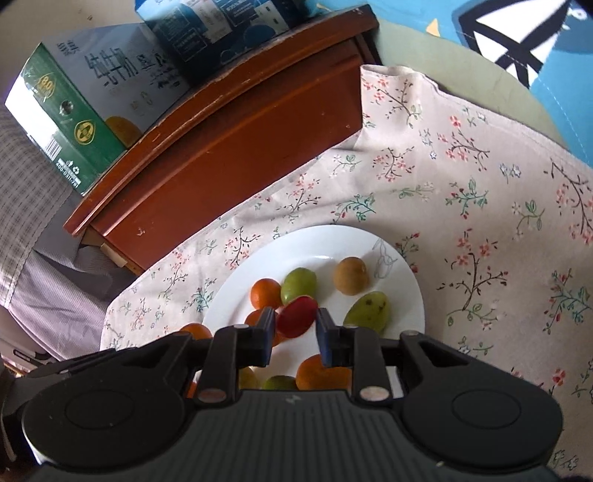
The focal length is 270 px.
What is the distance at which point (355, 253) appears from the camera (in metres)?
0.231

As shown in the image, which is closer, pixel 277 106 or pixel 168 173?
pixel 277 106

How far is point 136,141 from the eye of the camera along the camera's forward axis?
0.894 ft

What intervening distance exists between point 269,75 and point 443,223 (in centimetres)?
22.5

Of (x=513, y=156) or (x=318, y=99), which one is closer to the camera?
(x=513, y=156)

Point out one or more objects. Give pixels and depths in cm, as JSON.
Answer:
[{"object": "plate", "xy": [403, 281], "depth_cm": 19.0}, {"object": "small red fruit", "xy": [298, 315], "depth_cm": 14.1}]

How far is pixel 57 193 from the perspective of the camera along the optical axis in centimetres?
49.0

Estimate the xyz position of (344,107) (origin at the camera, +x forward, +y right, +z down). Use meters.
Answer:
(0.301, 0.064, -0.173)

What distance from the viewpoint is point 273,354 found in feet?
0.719

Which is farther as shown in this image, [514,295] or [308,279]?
[308,279]

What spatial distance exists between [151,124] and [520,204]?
429mm

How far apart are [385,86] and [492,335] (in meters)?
0.239

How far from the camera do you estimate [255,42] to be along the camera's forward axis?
0.385 meters

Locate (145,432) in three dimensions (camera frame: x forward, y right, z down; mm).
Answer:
(40, -29, 36)

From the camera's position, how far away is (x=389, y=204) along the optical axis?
0.820ft

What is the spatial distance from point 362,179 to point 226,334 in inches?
9.80

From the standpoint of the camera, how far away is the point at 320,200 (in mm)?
312

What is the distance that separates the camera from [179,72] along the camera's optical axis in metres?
0.446
